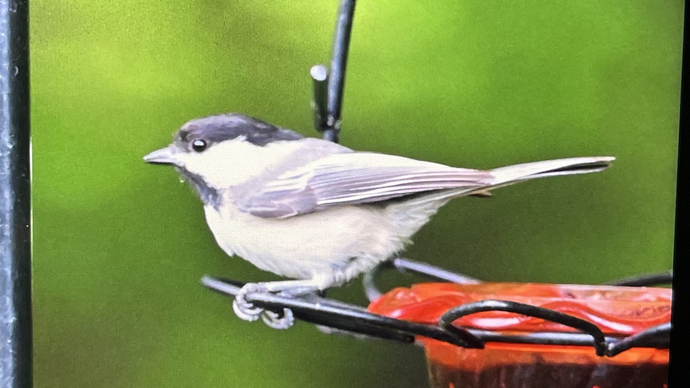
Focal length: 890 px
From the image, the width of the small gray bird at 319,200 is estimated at 4.9 centimetres.
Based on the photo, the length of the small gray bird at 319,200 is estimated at 12.0 centimetres.
